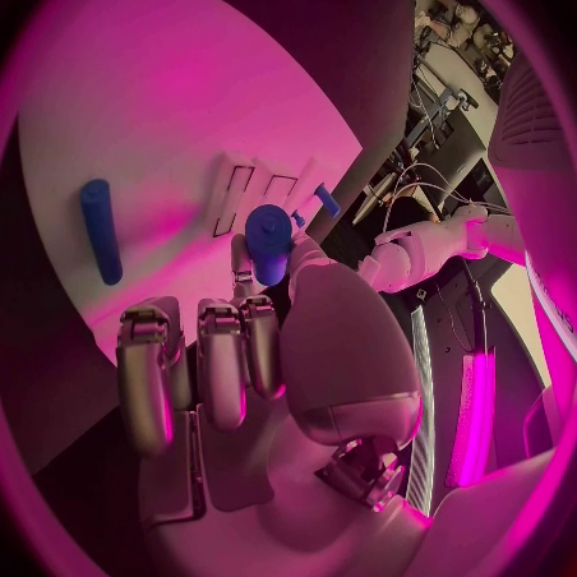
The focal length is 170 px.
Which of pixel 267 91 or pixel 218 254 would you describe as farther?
pixel 218 254

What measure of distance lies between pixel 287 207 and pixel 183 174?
5.64 inches

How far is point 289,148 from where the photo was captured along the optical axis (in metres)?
0.134

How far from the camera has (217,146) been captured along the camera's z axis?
0.278ft

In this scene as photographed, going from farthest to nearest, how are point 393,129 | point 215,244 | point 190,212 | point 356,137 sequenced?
1. point 393,129
2. point 356,137
3. point 215,244
4. point 190,212

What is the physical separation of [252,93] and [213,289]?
19.6cm

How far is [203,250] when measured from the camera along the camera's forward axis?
149mm

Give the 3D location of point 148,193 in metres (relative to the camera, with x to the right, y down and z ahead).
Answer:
(-0.077, -0.042, 0.069)

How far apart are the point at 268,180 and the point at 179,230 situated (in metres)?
0.074

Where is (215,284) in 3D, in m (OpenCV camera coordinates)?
(-0.099, -0.004, 0.218)

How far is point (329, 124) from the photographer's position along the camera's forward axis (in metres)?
0.145

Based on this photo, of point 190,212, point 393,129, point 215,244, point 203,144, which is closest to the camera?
point 203,144

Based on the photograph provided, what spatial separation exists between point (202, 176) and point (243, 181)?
0.029 m

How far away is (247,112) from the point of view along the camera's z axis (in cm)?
8.1

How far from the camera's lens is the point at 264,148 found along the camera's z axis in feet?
0.376

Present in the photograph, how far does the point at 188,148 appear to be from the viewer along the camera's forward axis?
7.1 cm

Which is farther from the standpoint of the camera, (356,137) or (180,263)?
(356,137)

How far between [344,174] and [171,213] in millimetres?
299

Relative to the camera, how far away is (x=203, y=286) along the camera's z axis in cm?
19.7

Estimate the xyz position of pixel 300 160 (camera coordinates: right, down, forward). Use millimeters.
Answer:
(13, -108, 160)

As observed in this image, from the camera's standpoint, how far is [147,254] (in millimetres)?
96

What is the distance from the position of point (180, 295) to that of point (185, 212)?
0.095 m

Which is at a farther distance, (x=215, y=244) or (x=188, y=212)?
(x=215, y=244)
